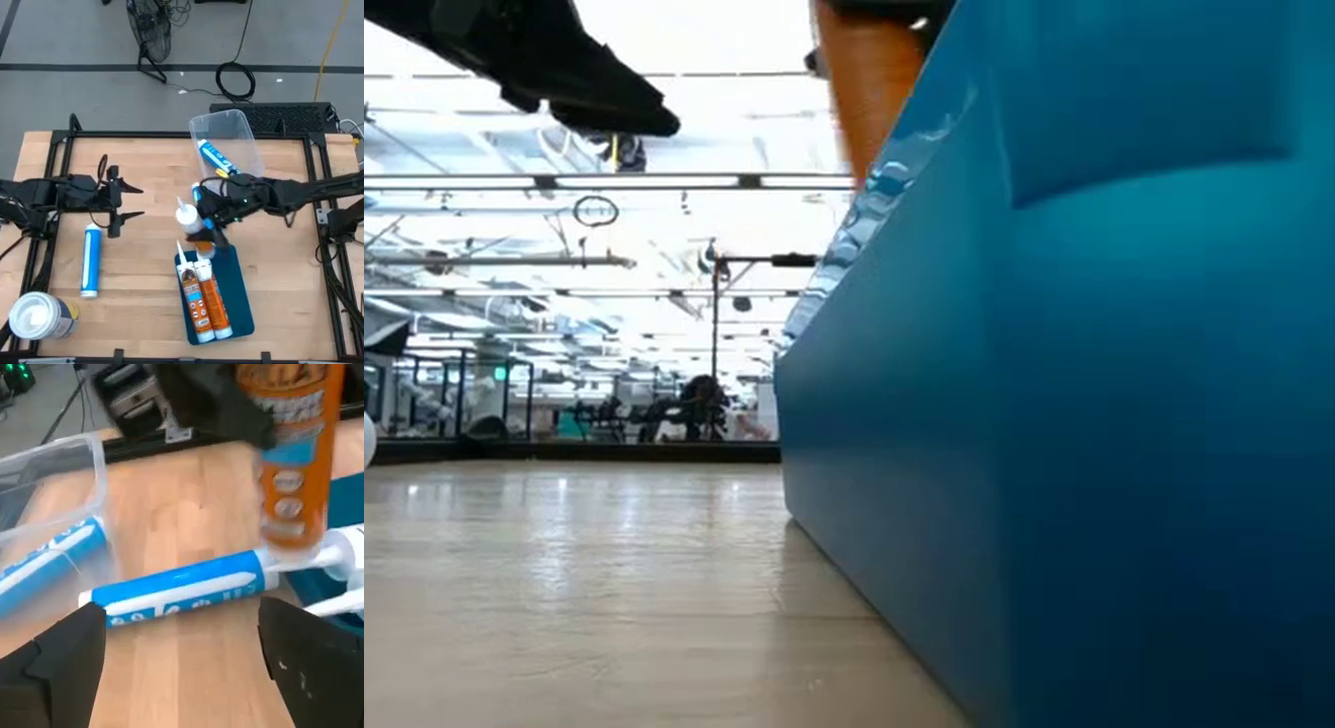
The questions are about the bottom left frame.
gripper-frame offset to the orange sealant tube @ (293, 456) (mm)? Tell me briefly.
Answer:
Approximately 61 mm right, 44 mm up and 70 mm forward.
